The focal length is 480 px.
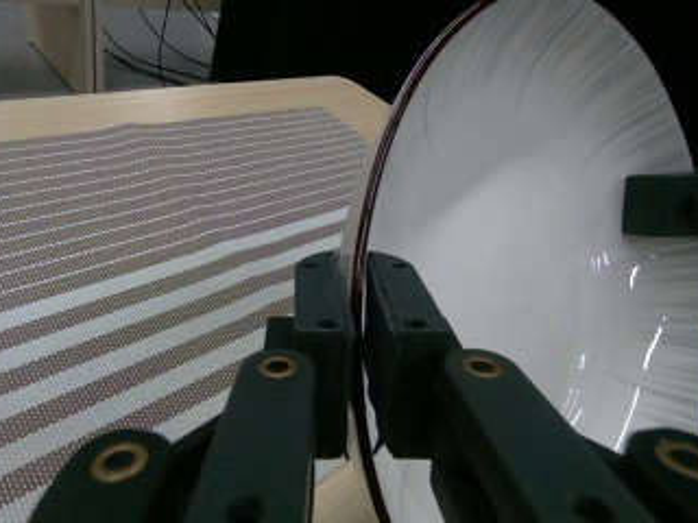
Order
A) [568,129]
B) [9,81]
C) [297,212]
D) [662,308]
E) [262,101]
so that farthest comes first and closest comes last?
[9,81] → [262,101] → [297,212] → [662,308] → [568,129]

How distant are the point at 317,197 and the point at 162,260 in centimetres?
14.3

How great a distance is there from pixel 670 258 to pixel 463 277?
0.326ft

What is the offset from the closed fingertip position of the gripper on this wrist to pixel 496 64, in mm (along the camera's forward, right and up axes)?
(29, 42, 66)

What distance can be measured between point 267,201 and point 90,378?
184mm

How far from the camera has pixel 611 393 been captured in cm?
18.9

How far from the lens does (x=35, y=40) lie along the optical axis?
67.07 inches

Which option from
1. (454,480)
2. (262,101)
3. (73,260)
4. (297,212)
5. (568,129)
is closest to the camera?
(454,480)

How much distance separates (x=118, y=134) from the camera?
357 millimetres

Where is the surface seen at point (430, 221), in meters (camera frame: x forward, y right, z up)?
(0.153, 0.026, 0.013)

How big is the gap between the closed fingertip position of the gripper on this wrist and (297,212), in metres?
0.248

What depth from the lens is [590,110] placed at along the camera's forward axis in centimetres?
17.9

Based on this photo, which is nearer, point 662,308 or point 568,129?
point 568,129

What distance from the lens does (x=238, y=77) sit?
1525 mm

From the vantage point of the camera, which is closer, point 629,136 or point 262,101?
point 629,136

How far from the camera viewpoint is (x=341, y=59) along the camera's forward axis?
1368 mm

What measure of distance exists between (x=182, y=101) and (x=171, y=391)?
0.309 meters

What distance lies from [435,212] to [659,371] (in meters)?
0.120

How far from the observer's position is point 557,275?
0.193 metres

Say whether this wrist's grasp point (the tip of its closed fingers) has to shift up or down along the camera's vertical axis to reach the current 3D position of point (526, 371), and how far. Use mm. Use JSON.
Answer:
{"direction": "down", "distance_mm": 33}

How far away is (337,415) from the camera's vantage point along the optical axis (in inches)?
3.09

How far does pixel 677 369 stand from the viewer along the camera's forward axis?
0.196 metres

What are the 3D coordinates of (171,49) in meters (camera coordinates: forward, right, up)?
(2.004, -0.777, 0.928)

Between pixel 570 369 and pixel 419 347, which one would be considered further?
pixel 570 369

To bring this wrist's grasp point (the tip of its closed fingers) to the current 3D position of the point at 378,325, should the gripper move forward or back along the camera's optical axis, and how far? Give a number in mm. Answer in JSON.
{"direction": "back", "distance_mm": 28}

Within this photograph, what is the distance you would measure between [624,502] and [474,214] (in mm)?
127

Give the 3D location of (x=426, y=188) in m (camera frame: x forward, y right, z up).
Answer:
(0.146, 0.023, 0.022)
